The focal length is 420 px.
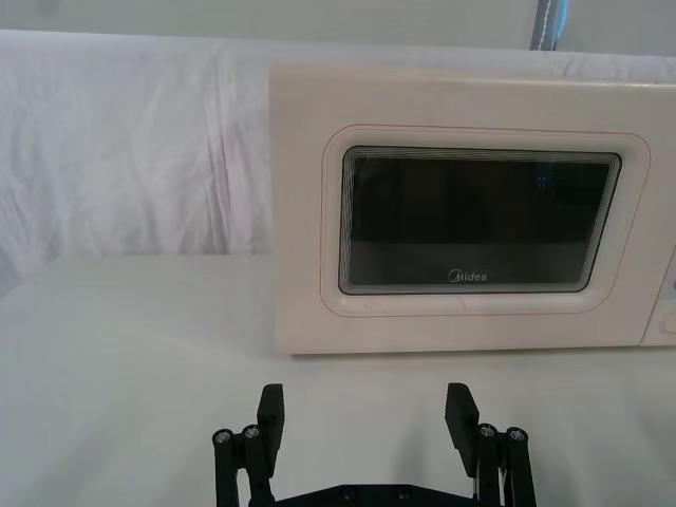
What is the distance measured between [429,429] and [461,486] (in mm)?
50

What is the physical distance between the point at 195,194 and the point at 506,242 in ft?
1.590

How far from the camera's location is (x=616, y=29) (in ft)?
2.875

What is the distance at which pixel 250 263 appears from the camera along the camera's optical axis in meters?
0.608

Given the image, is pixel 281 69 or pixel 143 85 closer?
pixel 281 69

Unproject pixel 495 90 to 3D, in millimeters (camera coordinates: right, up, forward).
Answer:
(112, 119, 302)

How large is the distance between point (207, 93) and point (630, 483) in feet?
2.118

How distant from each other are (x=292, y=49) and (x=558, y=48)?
60.4cm

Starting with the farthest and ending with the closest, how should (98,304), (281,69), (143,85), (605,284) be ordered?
(143,85)
(98,304)
(605,284)
(281,69)

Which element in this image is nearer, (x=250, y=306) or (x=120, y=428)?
(x=120, y=428)

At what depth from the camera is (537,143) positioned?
32.1cm

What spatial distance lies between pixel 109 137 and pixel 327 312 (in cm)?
47.8

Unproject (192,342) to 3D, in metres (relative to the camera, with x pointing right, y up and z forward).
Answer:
(-0.150, -0.090, 0.423)

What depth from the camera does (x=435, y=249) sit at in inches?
14.02

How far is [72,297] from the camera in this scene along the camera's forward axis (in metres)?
0.500

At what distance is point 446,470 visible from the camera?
28.9 cm

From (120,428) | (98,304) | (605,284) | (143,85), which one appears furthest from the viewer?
(143,85)

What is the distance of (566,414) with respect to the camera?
13.34 inches

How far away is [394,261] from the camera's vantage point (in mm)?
356

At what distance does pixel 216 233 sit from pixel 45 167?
266mm

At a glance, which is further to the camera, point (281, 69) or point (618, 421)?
point (618, 421)

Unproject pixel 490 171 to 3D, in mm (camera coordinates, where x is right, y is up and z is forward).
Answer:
(119, 66, 331)

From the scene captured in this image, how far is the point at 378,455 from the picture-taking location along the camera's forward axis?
299 mm
